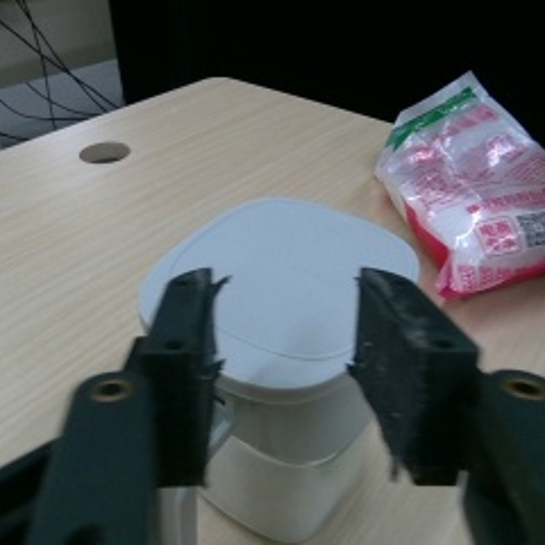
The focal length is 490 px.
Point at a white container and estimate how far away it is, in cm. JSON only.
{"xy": [291, 248], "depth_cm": 16.5}
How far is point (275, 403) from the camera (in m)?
0.133
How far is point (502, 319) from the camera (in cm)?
30.2
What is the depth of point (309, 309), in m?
0.143
